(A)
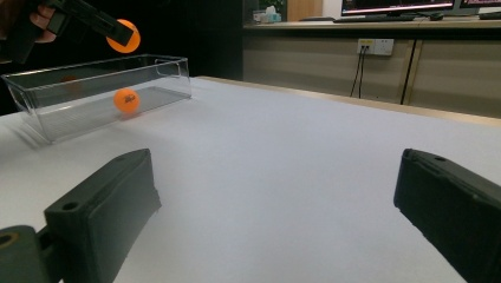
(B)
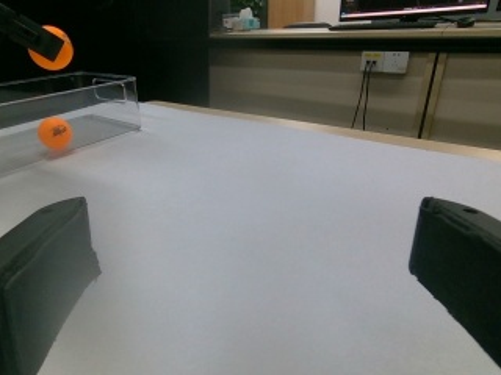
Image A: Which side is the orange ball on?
Left.

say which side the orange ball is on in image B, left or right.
Left.

